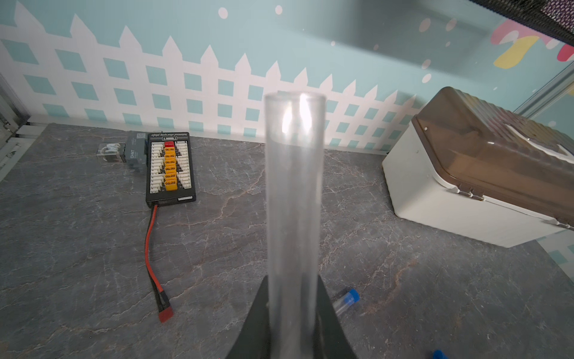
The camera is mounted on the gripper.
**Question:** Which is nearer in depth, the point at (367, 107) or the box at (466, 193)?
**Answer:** The box at (466, 193)

